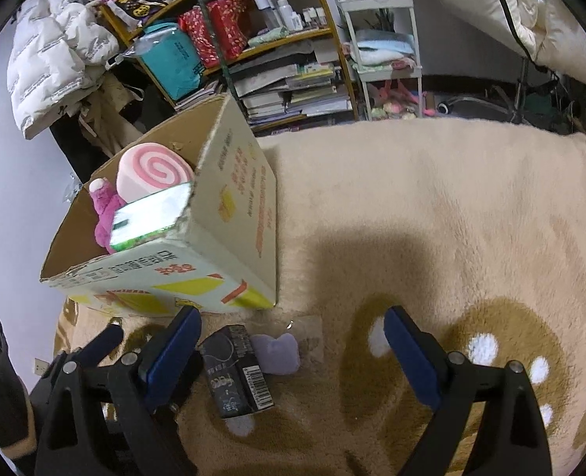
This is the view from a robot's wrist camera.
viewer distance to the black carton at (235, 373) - 5.3 in.
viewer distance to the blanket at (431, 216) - 6.9 in.
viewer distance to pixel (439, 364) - 2.5 in.
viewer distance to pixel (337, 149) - 9.8 in.
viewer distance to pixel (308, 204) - 8.8 in.
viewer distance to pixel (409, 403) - 4.6 in.
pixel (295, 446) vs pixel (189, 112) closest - Pixel (295, 446).
